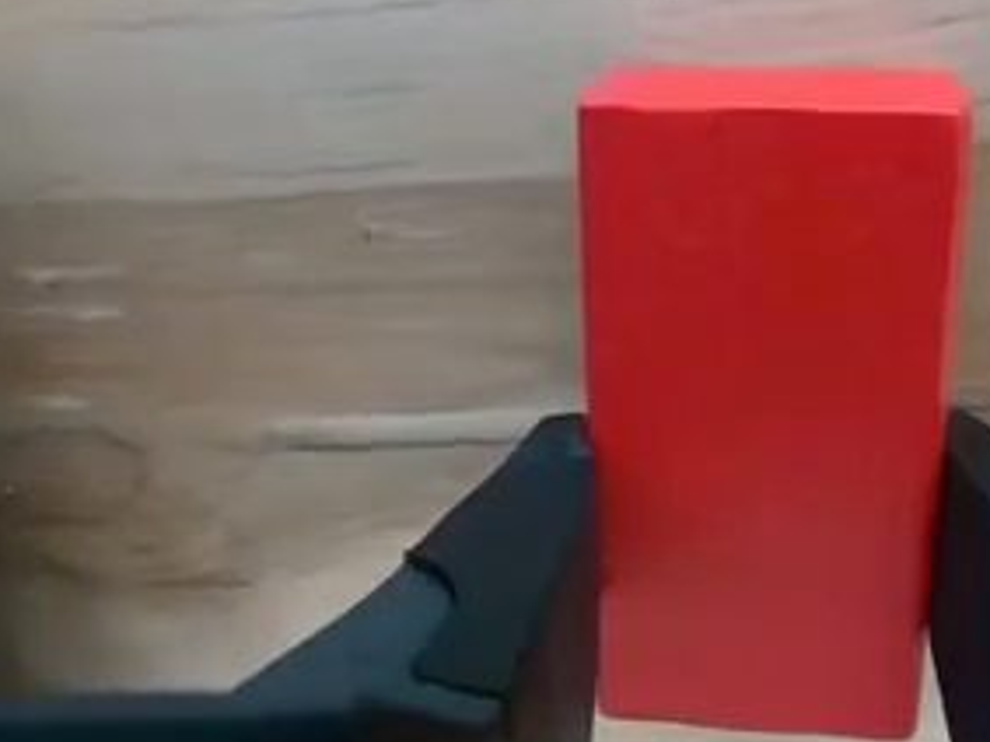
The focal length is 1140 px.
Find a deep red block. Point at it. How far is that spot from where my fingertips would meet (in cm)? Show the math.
Where the fingertips would meet: at (764, 478), depth ≈ 11.0 cm
Deep red block: at (771, 180), depth ≈ 8.7 cm
Ahead = object depth − fingertip depth = 8.7 − 11.0 = -2.3 cm
Right of the fingertips ≈ -0.2 cm
Down from the fingertips ≈ -2.7 cm
Total distance = √(ahead² + right² + down²) = √((-2.3)² + (-0.2)² + (-2.7)²) = 3.6 cm
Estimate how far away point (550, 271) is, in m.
0.110
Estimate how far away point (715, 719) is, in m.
0.104
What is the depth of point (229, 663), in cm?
13.6
